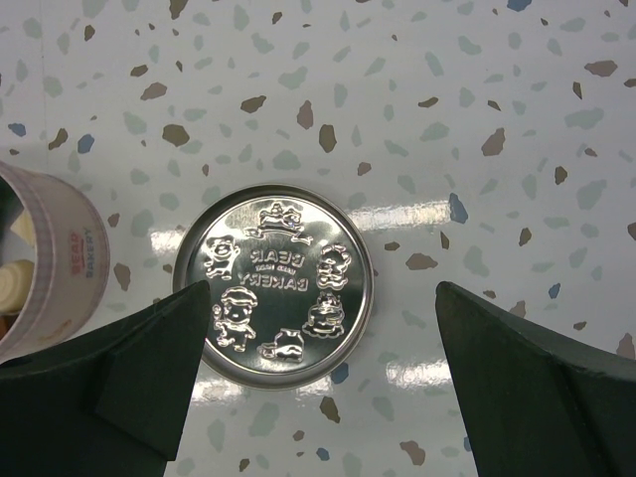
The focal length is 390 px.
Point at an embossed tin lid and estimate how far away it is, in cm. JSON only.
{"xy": [281, 255], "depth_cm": 27.4}
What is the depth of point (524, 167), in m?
0.266
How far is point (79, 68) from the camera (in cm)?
29.5
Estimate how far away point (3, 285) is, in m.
0.266
